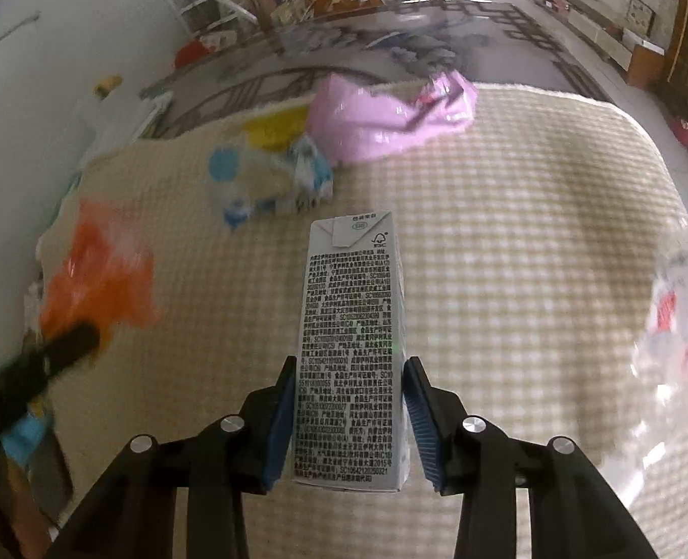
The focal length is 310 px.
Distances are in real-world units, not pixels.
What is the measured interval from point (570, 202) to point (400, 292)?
164mm

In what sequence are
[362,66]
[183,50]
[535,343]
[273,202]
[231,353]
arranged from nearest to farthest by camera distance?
[535,343] < [231,353] < [273,202] < [362,66] < [183,50]

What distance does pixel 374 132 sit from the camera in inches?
7.87

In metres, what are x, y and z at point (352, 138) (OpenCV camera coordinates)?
(0.006, -0.100, 0.203)

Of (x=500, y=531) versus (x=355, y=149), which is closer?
(x=500, y=531)

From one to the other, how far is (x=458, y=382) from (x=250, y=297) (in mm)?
143

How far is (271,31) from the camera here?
468 mm

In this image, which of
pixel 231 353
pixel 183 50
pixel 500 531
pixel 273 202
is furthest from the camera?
pixel 183 50

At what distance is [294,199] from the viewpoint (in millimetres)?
217

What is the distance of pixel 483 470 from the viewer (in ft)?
0.18

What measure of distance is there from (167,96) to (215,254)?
1.334 ft

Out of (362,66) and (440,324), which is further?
(362,66)

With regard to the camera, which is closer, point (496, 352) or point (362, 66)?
point (496, 352)

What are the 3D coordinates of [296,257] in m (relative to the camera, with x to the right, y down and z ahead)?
(-0.033, -0.015, 0.210)

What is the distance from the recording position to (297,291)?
200 mm

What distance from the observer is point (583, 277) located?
15.4cm

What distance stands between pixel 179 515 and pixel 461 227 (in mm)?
282

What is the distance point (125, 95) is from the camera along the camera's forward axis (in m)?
0.34

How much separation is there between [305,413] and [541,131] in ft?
0.90

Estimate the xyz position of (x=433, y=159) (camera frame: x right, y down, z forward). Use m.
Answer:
(0.067, -0.092, 0.217)

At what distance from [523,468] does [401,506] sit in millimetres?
104

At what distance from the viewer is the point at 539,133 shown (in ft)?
0.67

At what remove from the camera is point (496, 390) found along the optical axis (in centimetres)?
14.5
